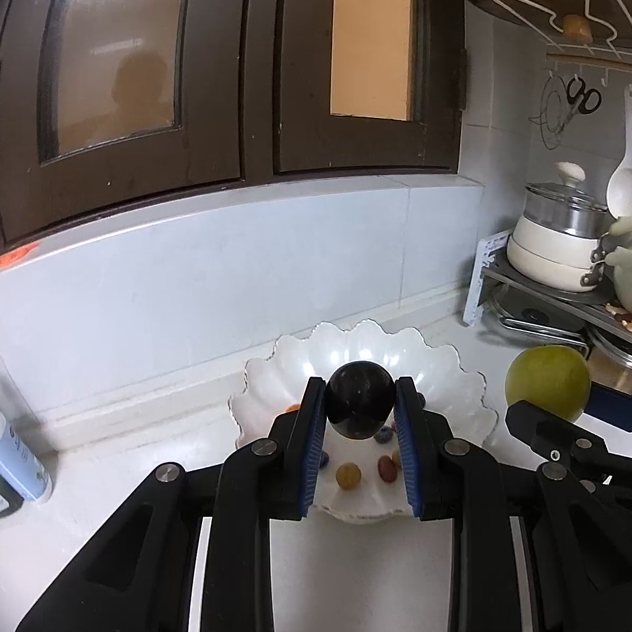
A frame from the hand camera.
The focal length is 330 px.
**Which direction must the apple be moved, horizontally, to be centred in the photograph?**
left

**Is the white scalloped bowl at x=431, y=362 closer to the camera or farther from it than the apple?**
farther

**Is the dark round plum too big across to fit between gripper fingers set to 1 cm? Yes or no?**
yes

